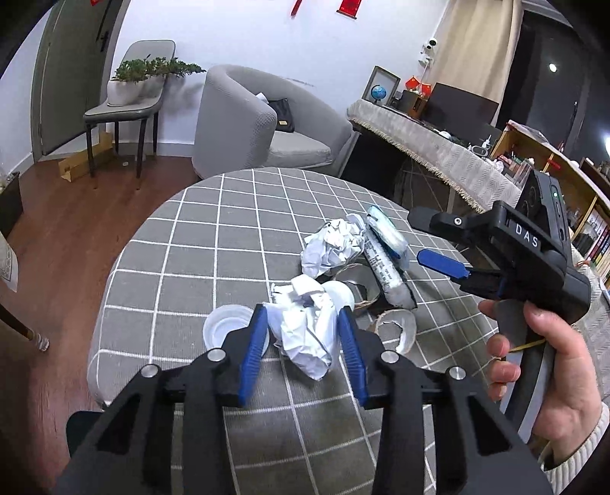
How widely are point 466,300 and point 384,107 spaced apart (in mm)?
1373

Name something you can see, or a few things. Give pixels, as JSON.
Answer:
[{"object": "lid", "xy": [223, 330]}]

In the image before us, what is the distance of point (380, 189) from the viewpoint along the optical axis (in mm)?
1687

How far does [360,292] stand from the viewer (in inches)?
7.87

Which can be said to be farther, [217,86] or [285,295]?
[217,86]

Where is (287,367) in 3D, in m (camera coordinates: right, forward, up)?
(-0.009, 0.132, -0.071)

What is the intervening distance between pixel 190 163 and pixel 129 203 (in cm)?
55.2

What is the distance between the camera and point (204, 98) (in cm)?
81.7

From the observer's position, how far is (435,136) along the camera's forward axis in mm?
857

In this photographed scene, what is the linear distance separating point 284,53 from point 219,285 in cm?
154.3

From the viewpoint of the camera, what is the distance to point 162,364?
0.104m

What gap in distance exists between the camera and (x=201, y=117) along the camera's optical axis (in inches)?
34.71

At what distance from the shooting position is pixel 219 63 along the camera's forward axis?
999 mm

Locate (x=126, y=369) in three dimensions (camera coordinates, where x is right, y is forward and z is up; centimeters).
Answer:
(-10.0, 9.1, -6.7)

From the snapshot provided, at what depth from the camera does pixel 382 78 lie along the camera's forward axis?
127.0 cm

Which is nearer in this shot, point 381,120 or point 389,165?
point 381,120

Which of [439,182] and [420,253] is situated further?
[439,182]

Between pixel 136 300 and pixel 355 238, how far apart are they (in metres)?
0.168
